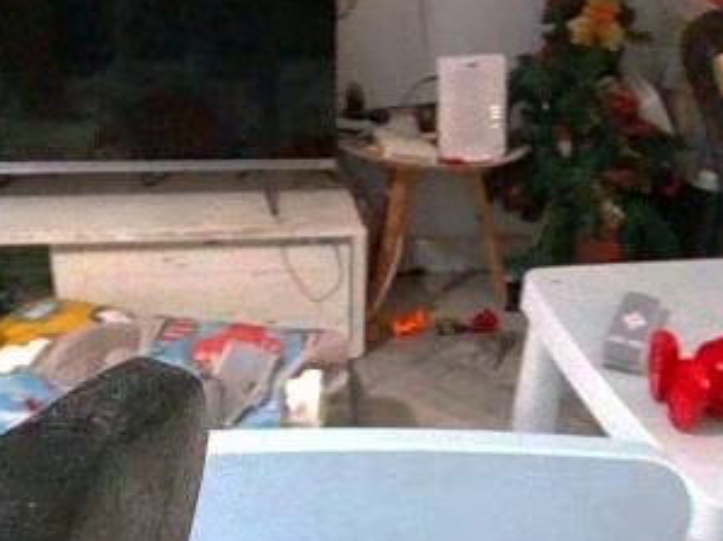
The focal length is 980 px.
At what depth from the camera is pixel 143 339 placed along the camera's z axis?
1.547 meters

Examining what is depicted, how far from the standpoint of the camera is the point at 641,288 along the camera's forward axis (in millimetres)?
1152

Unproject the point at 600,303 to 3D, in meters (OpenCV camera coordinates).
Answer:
(0.277, 0.038, 1.117)

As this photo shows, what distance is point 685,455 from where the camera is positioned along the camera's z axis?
33.06 inches

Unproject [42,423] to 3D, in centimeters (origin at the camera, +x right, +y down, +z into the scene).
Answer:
(-2.6, 1.3, 8.2)

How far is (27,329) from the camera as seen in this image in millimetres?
1613

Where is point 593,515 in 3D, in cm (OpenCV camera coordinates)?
(13.6, 14.4, 55.8)

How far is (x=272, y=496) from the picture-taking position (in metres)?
0.548

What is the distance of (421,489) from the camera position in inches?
21.64

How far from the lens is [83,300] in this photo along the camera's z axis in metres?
1.765

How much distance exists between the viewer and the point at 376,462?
54.4 cm

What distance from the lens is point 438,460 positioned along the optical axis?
545 mm
